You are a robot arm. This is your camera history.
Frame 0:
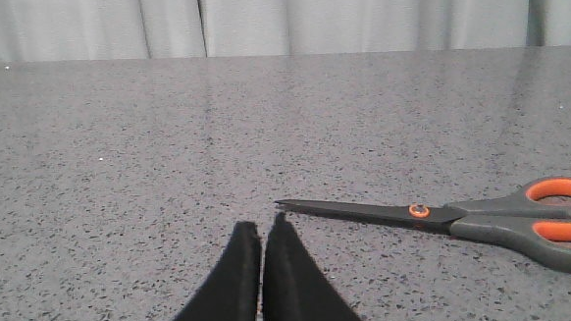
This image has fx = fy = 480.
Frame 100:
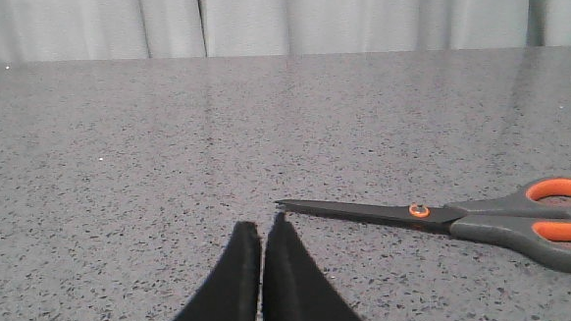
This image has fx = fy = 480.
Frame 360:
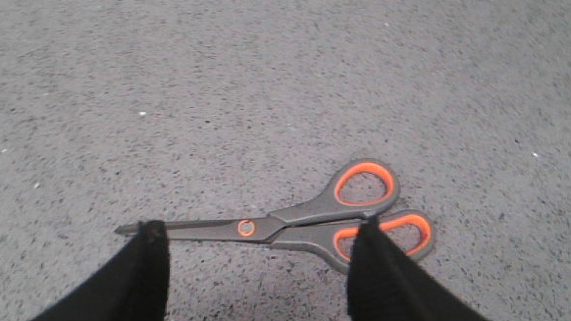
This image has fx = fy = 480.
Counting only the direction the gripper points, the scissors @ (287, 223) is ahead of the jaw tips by 17 cm.
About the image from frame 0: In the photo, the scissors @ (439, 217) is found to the right of the gripper.
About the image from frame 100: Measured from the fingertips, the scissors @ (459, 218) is 19 cm away.
